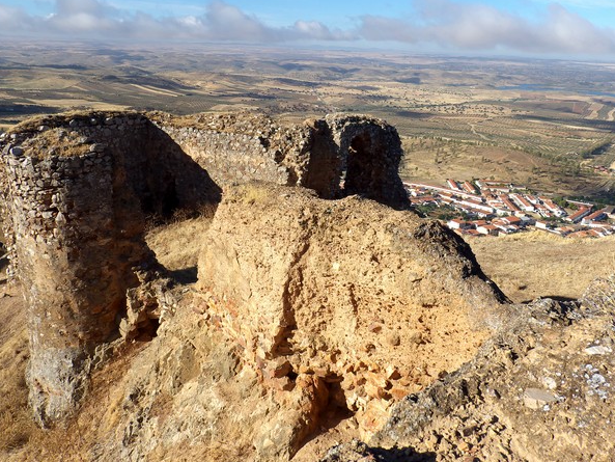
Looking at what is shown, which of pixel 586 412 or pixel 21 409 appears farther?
pixel 21 409

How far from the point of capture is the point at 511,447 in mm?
3297

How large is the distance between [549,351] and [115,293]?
7.23 meters

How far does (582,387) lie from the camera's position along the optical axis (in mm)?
3534

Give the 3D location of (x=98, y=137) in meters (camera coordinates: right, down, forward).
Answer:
(-5.21, -2.33, 11.55)

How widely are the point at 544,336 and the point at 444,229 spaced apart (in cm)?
191

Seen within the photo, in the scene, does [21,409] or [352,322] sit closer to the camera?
[352,322]

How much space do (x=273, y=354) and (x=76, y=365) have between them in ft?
14.7

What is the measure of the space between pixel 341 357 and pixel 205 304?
262cm

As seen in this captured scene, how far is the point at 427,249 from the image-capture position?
5260 mm

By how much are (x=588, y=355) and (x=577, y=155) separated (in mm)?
77957

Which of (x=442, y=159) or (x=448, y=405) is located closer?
(x=448, y=405)

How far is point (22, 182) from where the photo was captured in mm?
7482

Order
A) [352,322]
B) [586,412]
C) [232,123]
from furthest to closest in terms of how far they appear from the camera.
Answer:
[232,123], [352,322], [586,412]

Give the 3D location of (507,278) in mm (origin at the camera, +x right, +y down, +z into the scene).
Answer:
(5571, 1317, 12976)

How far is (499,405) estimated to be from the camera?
360 cm

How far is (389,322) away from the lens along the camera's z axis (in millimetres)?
5518

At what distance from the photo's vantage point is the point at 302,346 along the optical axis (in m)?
6.06

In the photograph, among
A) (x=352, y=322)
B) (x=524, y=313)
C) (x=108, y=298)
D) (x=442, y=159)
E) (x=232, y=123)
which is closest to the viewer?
(x=524, y=313)

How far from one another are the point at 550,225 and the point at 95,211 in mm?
30916

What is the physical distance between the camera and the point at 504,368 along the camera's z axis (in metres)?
3.88

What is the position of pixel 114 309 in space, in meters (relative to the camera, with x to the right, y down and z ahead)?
(-3.56, 1.44, 8.70)

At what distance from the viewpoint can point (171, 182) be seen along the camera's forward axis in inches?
583
